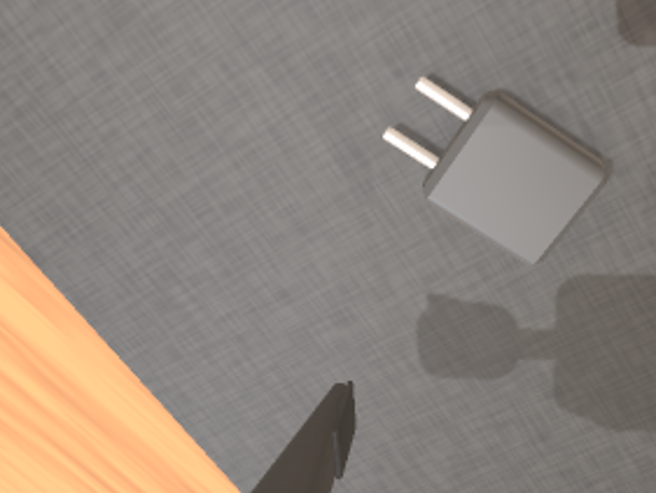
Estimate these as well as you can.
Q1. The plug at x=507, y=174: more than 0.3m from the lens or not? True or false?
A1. False.

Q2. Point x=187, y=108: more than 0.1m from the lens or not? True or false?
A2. True.

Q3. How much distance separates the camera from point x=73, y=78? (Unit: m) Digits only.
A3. 0.216

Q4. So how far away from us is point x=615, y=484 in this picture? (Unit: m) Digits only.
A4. 0.238

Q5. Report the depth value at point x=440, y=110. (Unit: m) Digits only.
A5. 0.188

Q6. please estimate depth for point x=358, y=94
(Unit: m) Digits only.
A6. 0.193

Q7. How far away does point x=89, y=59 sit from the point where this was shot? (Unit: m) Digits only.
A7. 0.211

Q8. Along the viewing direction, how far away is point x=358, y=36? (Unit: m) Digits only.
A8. 0.185

